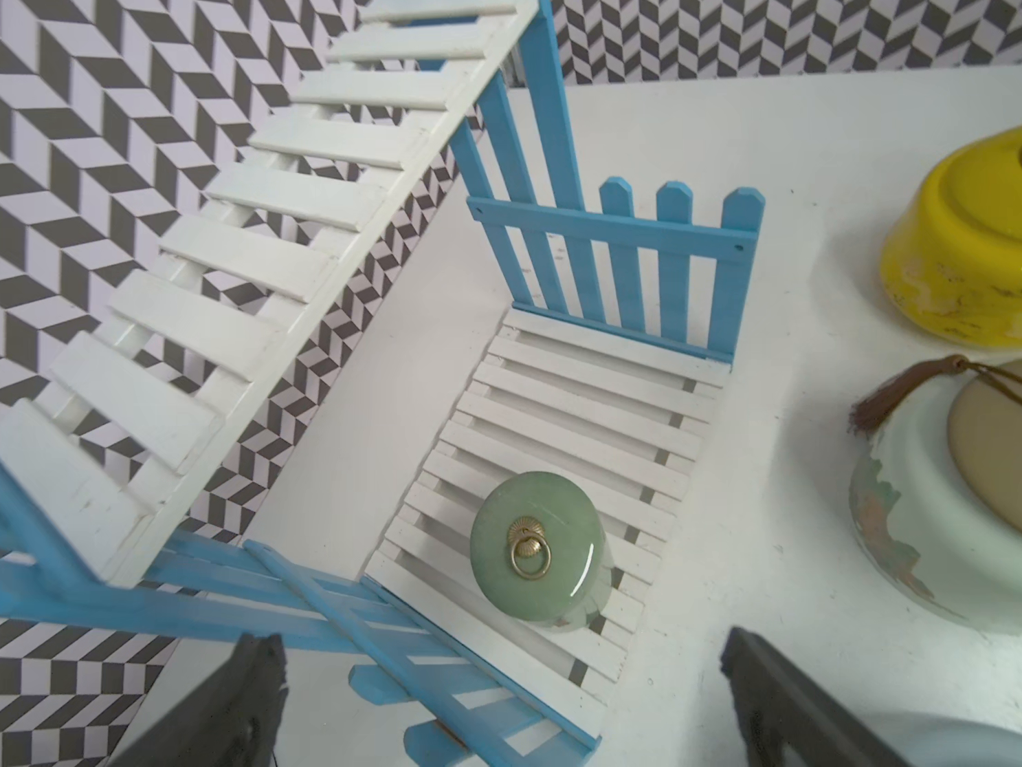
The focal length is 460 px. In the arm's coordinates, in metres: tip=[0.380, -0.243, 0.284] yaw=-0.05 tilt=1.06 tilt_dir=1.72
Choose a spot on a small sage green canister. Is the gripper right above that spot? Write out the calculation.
Small sage green canister: pixel (539, 556)
Going straight down, the gripper lands at: (617, 680)
Gap right in the picture ≈ -0.025 m
Gap up in the picture ≈ 0.056 m
Picture right, in the arm's axes = (cos(yaw), sin(yaw)) = (cos(-0.05), sin(-0.05)) = (0.999, -0.050)
Picture up, in the arm's axes = (-sin(yaw), cos(yaw)) = (0.050, 0.999)
Move = gap right * picture right + gap up * picture up = -0.025 * (0.999, -0.050) + 0.056 * (0.050, 0.999) = (-0.022, 0.057) m
Target = tip + move = (0.380, -0.243) + (-0.022, 0.057) = (0.358, -0.186) m
Length of the move = sqrt((-0.022)^2 + 0.057^2) = 0.061 m
Lined up (within 0.02 m)? 0.061 >= 0.02, so no
